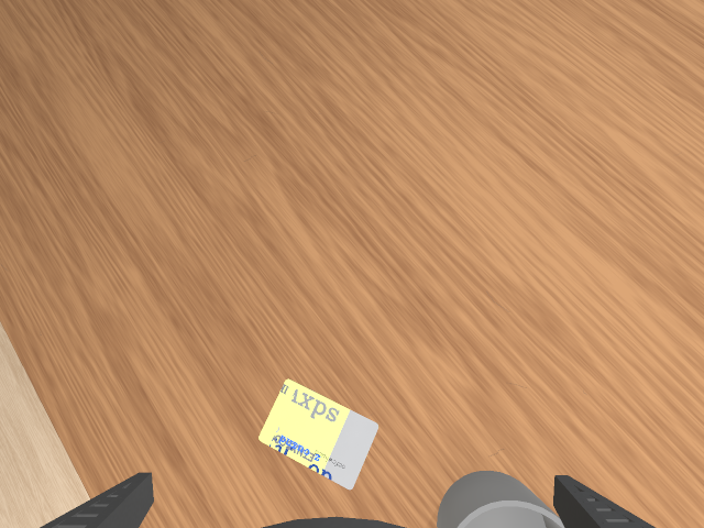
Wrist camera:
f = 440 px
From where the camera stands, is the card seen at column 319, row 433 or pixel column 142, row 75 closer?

Pretty sure it's the card seen at column 319, row 433.

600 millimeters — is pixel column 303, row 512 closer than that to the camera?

yes

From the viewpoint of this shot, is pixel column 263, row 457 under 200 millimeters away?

no

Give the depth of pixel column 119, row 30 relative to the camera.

503 millimeters.

